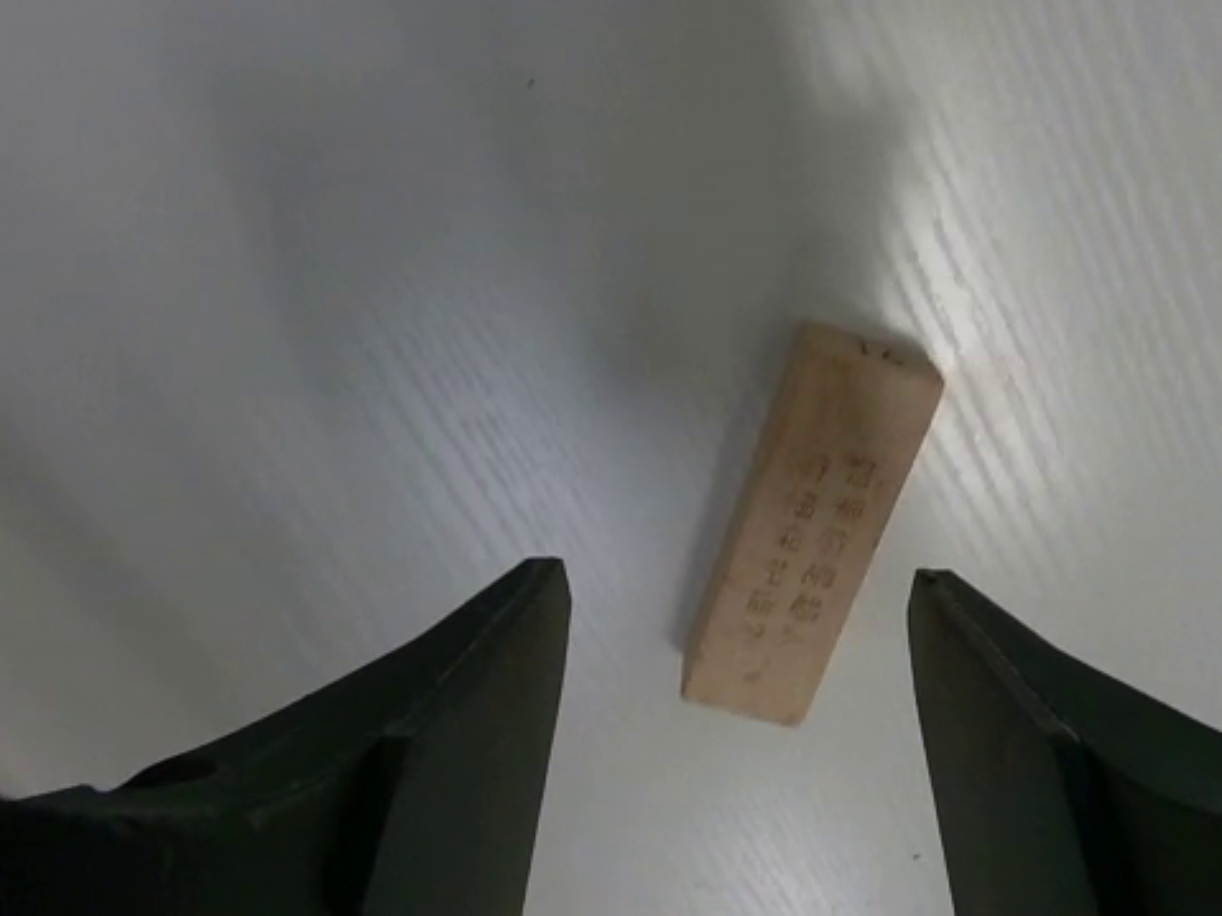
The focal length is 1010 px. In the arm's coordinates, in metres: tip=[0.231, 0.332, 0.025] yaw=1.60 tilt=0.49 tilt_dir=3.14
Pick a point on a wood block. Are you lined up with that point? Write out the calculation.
Wood block: pixel (858, 399)
Going straight down, the gripper lands at: (727, 502)
Error right in the image: about 0.022 m
Error up in the image: about 0.020 m
Image right, in the arm's axes = (cos(yaw), sin(yaw)) = (cos(1.60), sin(1.60)) = (-0.029, 1.000)
Image up, in the arm's axes = (-sin(yaw), cos(yaw)) = (-1.000, -0.029)
Move = error right * image right + error up * image up = 0.022 * (-0.029, 1.000) + 0.020 * (-1.000, -0.029) = (-0.021, 0.021) m
New position = tip + move = (0.231, 0.332) + (-0.021, 0.021) = (0.210, 0.353) m
Distance to move = sqrt((-0.021)^2 + 0.021^2) = 0.030 m
Lined up (within 0.02 m)? 0.030 >= 0.02, so no
